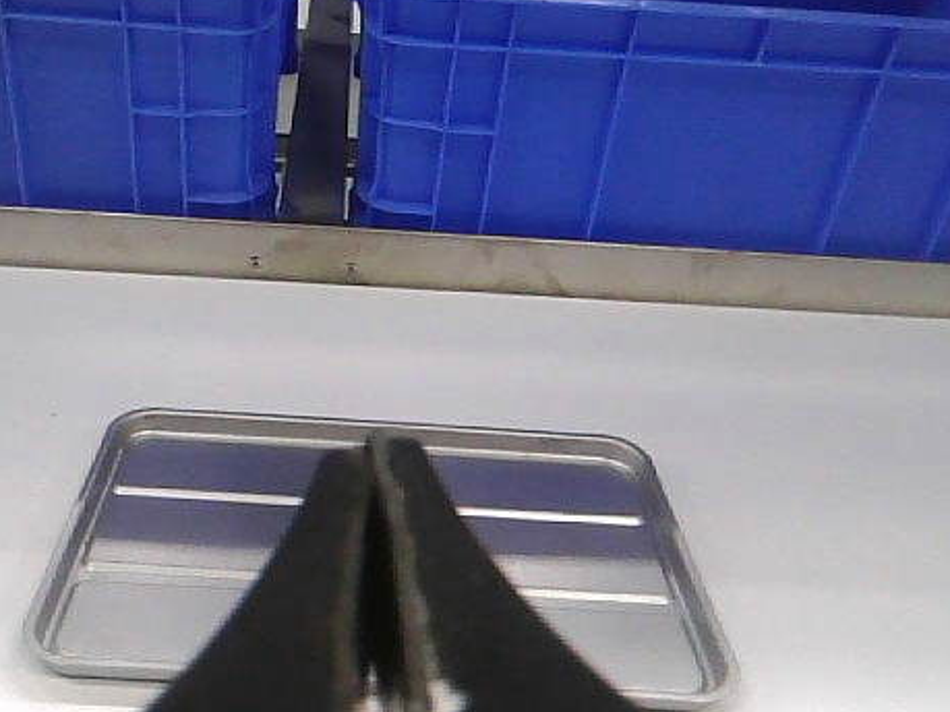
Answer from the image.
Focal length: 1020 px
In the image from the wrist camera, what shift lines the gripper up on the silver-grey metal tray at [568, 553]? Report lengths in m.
0.079 metres to the right; 0.182 metres down

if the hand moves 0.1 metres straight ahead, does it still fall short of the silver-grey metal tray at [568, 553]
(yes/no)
Yes

